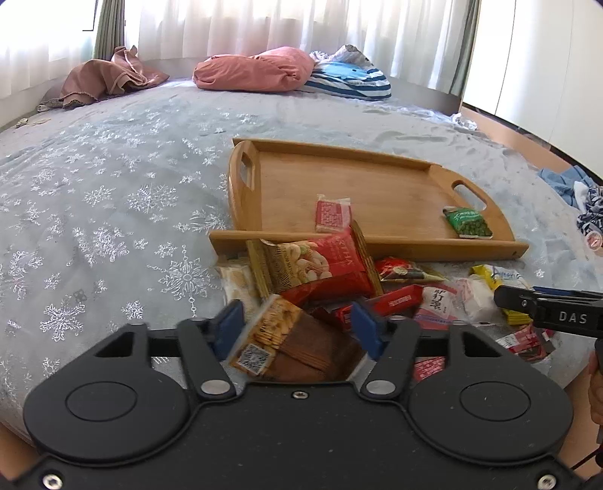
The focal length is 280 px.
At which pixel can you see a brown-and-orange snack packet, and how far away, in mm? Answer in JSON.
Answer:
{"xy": [286, 339], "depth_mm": 141}

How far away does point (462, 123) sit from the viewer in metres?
1.206

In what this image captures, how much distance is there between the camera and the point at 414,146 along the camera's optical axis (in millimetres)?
637

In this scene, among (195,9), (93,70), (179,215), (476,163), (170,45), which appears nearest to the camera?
(179,215)

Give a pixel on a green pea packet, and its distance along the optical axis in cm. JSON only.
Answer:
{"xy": [469, 222], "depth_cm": 28.8}

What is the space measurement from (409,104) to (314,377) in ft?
5.404

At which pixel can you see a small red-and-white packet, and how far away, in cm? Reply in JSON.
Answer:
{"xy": [332, 212], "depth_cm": 27.8}

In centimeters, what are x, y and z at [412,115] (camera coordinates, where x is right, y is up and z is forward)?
(50.5, 55.3, 111.6)

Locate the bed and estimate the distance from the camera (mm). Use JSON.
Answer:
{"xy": [112, 210], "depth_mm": 247}

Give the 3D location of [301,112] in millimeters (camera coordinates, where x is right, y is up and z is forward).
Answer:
(3, 362, 757)

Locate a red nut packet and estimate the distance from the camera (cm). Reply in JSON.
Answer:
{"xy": [323, 267], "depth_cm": 18.3}

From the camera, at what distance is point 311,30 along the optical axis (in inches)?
52.27

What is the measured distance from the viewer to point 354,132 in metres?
0.618

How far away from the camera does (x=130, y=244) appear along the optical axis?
210 millimetres

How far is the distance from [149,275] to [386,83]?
1426 mm

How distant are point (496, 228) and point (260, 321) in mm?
335

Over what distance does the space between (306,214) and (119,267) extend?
0.604ft

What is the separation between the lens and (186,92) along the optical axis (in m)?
0.908

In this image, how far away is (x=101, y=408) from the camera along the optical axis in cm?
4.2

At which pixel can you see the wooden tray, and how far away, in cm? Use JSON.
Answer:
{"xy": [377, 248], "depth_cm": 23.3}

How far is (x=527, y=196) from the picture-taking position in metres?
0.527

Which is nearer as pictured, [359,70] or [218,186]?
[218,186]

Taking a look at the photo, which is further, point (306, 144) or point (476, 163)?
point (476, 163)
